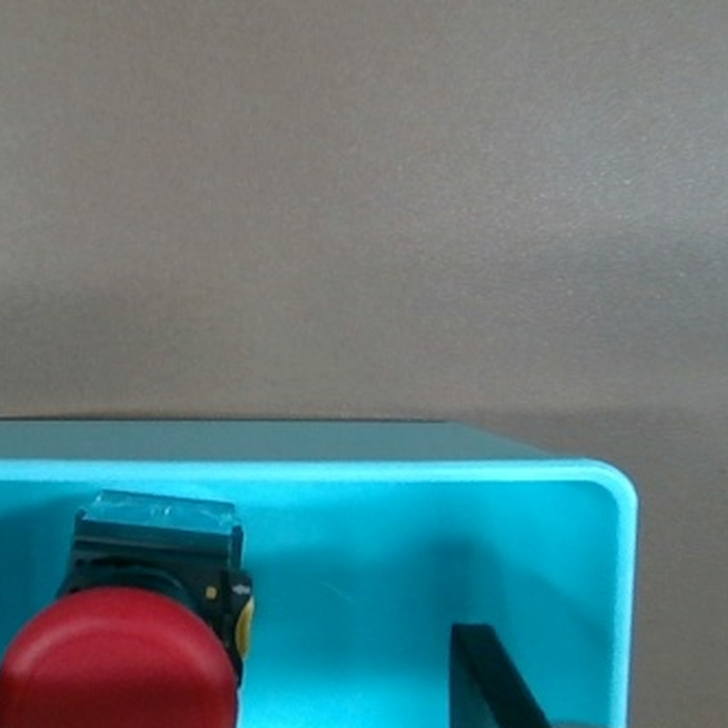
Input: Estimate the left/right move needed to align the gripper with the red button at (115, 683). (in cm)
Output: left 1.3
